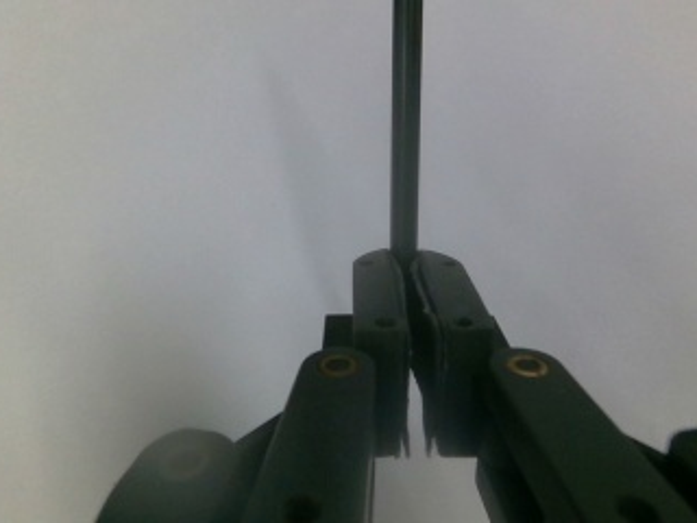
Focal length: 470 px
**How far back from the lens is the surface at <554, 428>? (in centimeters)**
about 5.7 centimeters

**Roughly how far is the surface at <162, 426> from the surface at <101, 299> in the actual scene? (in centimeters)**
about 4.9 centimeters

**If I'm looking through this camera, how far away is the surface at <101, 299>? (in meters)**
about 0.164 meters

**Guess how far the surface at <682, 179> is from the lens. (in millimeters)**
about 180 millimeters

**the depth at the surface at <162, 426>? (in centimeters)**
about 14.8 centimeters

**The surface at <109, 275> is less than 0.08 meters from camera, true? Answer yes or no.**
no

